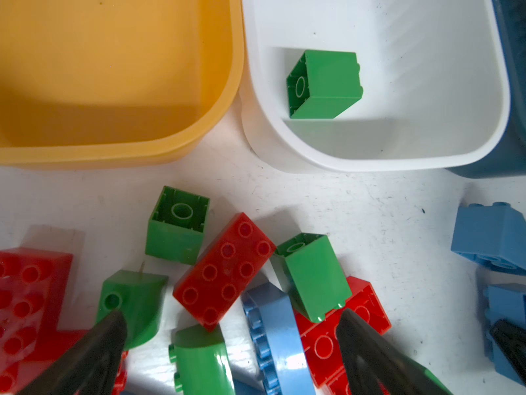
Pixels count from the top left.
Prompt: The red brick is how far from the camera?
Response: 13.7 centimetres

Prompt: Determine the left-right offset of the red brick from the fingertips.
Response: Left by 0.2 centimetres

